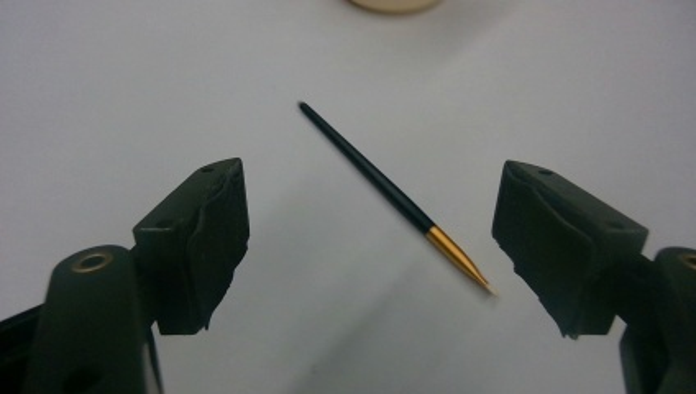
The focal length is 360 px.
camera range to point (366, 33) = 0.254 meters
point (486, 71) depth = 0.236 meters
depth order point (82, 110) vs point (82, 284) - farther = point (82, 110)
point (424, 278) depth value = 0.167 meters
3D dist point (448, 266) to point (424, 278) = 0.014 meters
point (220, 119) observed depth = 0.214 meters
